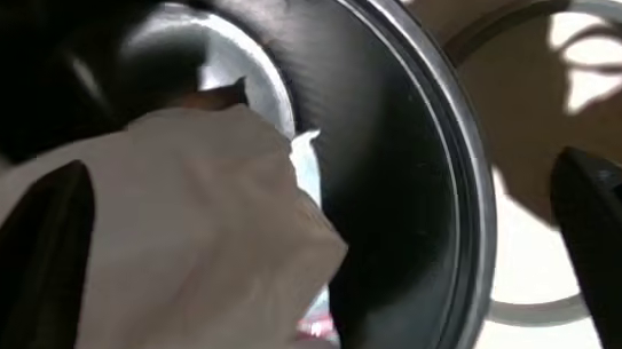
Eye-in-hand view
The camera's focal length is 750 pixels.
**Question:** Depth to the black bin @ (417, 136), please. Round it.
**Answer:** Around 31 cm.

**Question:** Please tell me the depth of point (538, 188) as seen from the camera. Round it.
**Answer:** Looks like 59 cm.

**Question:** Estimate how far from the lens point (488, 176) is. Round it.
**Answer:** I'd estimate 30 cm.

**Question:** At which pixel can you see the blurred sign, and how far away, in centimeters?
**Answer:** I can't find the blurred sign in this picture.

